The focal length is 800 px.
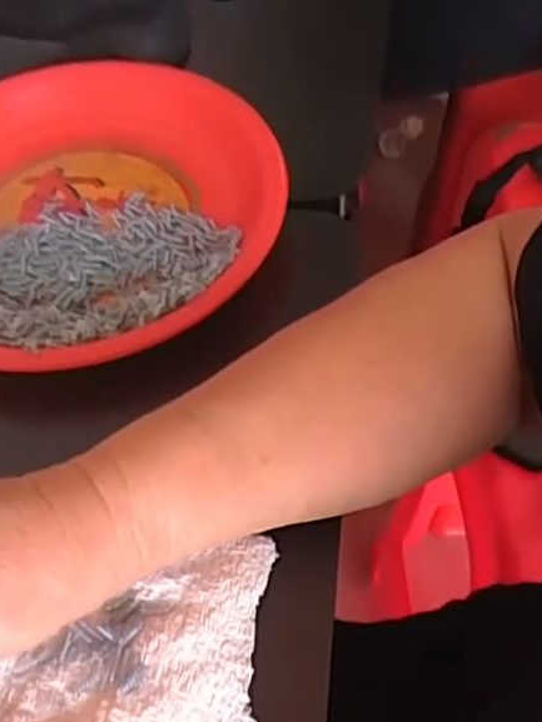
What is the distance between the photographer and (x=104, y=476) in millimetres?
244

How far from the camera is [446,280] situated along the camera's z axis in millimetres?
335

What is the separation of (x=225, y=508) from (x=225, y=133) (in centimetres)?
26.7

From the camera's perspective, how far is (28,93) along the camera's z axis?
0.49m

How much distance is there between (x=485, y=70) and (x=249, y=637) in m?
1.10

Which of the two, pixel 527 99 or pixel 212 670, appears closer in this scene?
pixel 212 670

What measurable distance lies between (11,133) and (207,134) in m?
0.12

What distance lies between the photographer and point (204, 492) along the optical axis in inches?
10.07

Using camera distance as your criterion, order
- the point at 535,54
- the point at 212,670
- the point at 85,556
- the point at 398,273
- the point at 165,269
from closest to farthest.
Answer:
1. the point at 85,556
2. the point at 212,670
3. the point at 398,273
4. the point at 165,269
5. the point at 535,54

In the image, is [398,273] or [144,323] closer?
[398,273]

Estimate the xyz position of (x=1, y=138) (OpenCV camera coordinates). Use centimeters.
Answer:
(-16.2, -13.2, 48.9)

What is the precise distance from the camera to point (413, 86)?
118.3 centimetres

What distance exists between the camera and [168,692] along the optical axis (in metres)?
0.26

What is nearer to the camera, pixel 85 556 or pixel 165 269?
pixel 85 556

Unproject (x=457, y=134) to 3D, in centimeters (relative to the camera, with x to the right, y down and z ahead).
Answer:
(26.8, -32.3, 120.7)

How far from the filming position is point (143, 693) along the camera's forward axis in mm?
261

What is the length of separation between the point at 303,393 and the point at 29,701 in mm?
147

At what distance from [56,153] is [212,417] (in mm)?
286

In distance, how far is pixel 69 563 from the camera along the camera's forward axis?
223 mm

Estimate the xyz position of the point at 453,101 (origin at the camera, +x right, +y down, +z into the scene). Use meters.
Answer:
(0.254, -0.357, 1.170)

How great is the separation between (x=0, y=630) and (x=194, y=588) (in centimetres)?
9.1

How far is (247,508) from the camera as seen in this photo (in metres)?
0.27

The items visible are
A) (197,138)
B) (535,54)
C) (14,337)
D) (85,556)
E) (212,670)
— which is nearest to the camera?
(85,556)
